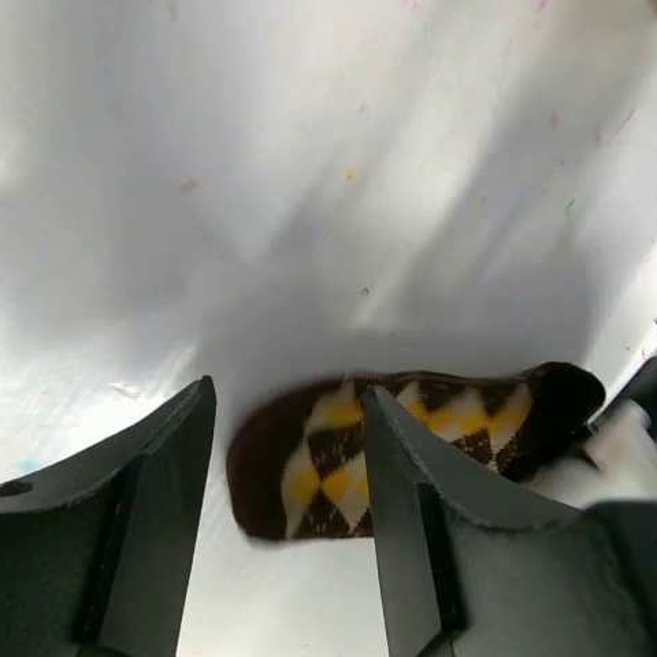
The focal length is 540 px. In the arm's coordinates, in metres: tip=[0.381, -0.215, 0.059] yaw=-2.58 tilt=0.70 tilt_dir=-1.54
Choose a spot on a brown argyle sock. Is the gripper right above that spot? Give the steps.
Brown argyle sock: pixel (294, 459)
Spot straight below the gripper: (245, 348)
Error right in the image ≈ 0.017 m
Error up in the image ≈ -0.046 m
Image right, in the arm's axes = (cos(yaw), sin(yaw)) = (cos(-2.58), sin(-2.58)) = (-0.846, -0.533)
Image up, in the arm's axes = (-sin(yaw), cos(yaw)) = (0.533, -0.846)
Move = error right * image right + error up * image up = 0.017 * (-0.846, -0.533) + (-0.046) * (0.533, -0.846) = (-0.039, 0.030) m
New position = tip + move = (0.381, -0.215) + (-0.039, 0.030) = (0.342, -0.185) m
Distance to move = sqrt((-0.039)^2 + 0.030^2) = 0.049 m
Lined up (within 0.02 m)? 0.049 >= 0.02, so no
